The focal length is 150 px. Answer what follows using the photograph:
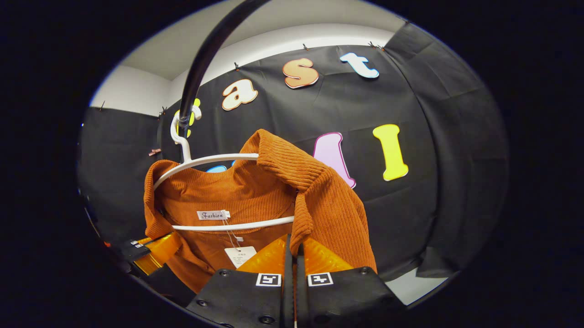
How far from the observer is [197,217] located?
0.528 ft

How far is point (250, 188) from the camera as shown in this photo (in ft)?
0.559

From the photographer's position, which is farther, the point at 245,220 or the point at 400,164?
the point at 400,164

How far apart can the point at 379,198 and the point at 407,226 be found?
307 mm

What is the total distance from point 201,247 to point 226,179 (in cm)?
13.0

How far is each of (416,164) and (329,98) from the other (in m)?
0.603

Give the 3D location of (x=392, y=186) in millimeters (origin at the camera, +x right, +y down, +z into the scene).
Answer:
(472, 103, 581)

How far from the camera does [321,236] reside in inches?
4.88

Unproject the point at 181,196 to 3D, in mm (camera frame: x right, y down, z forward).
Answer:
(-168, 48, 166)

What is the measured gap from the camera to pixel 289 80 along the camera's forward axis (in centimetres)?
69.0

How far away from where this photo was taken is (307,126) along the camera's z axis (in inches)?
25.89

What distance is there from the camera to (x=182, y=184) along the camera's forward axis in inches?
6.60

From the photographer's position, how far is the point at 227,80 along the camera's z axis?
0.753 metres

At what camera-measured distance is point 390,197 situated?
1.906ft

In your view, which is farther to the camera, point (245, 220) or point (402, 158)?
point (402, 158)

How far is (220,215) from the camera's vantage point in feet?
0.529

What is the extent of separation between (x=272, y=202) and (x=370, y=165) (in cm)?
57.7

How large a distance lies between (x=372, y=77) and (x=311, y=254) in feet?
3.187

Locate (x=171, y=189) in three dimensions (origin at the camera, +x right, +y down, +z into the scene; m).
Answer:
(-0.183, 0.037, 0.158)

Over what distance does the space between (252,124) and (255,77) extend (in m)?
0.388

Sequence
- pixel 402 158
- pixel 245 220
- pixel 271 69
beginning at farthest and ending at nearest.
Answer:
pixel 271 69 → pixel 402 158 → pixel 245 220

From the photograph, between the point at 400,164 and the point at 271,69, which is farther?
the point at 271,69

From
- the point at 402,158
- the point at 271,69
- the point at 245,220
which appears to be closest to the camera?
the point at 245,220
